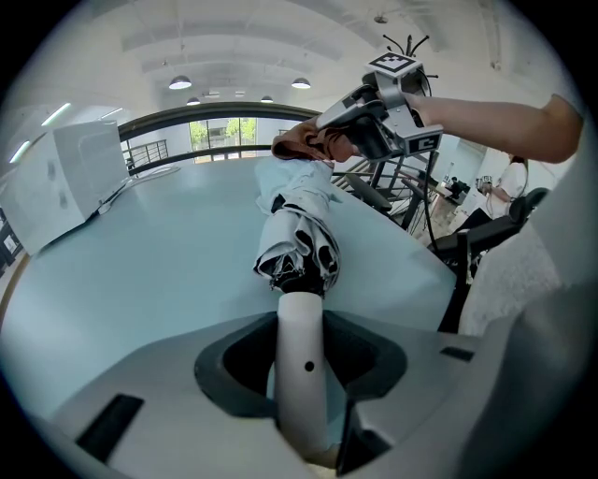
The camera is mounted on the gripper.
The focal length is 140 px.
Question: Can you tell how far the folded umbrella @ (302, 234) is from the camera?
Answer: About 10.7 centimetres

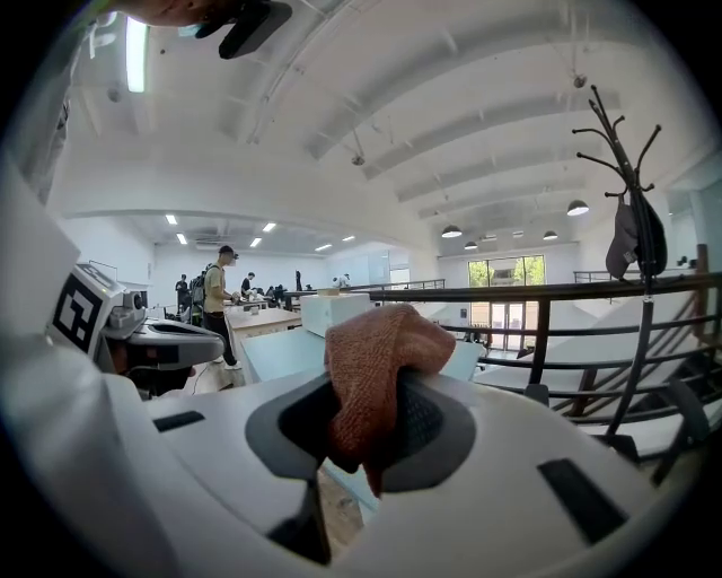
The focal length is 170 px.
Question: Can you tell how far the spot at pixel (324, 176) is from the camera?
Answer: About 325.0 centimetres

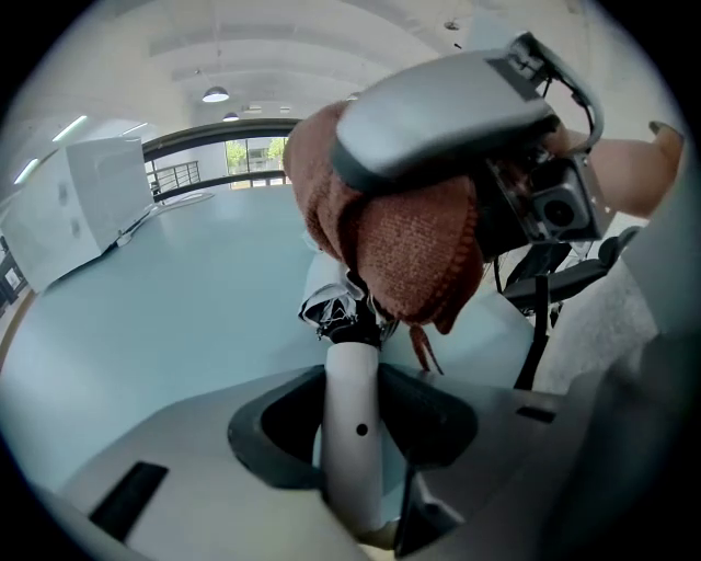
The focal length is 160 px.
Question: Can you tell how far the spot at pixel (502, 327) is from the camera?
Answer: About 16.2 centimetres

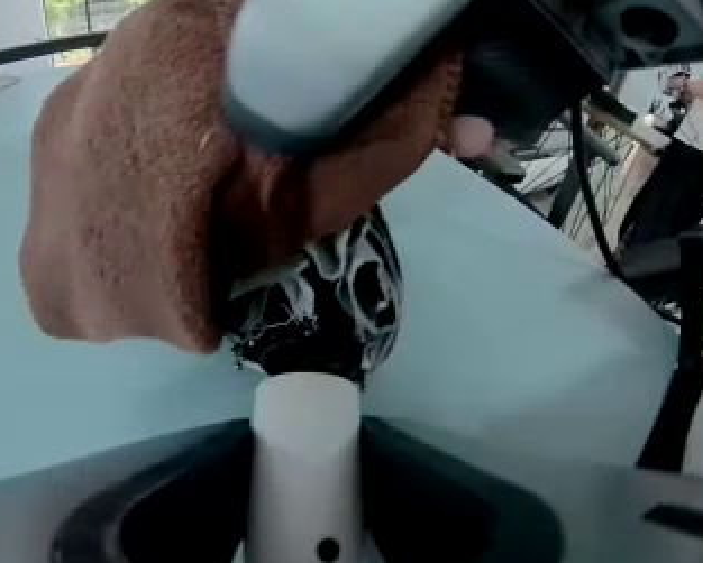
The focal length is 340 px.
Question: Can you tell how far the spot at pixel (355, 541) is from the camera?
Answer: About 6.8 centimetres

